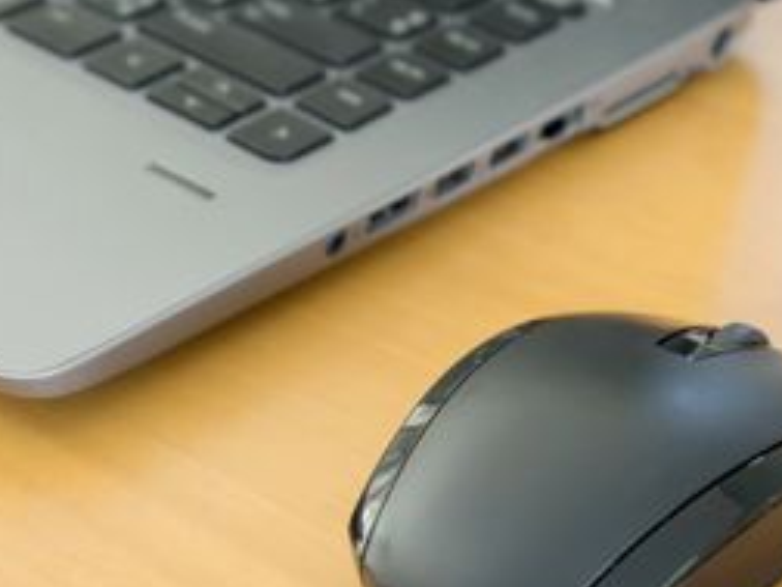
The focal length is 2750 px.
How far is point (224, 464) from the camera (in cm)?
52.9
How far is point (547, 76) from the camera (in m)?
0.619
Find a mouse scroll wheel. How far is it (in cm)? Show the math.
Location: (715, 340)
Endpoints: (662, 346), (768, 336)
Size in the image = √((768 - 662)² + (346 - 336)²) = 106 px
True size ≈ 2.0 cm
Depth = focal length · true size / size in the image = 2750 · 2.0 / 106 = 51.9 cm
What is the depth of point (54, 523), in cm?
51.2
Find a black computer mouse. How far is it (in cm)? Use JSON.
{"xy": [606, 492], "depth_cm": 47.7}
